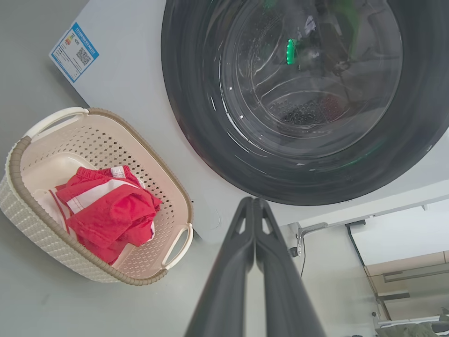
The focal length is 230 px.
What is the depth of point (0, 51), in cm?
35.6
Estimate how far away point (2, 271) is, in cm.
31.2
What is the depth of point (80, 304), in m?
0.400
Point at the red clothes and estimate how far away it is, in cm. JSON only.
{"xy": [107, 210], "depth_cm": 36.0}
